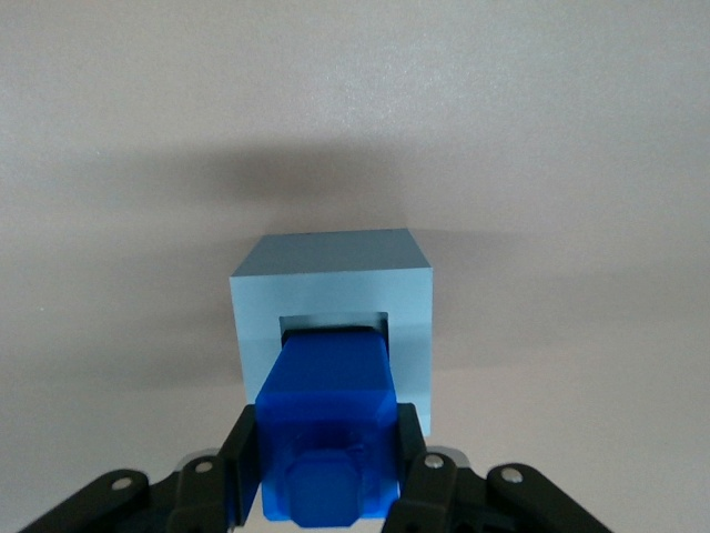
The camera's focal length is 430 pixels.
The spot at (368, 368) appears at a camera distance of 15.1 cm.
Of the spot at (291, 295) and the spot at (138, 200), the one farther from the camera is the spot at (138, 200).
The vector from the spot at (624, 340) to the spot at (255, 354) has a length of 24.5 cm.
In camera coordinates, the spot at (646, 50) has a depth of 23.5 cm.
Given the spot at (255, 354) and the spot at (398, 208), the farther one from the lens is the spot at (398, 208).
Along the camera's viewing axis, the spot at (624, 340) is 28.8 cm out.
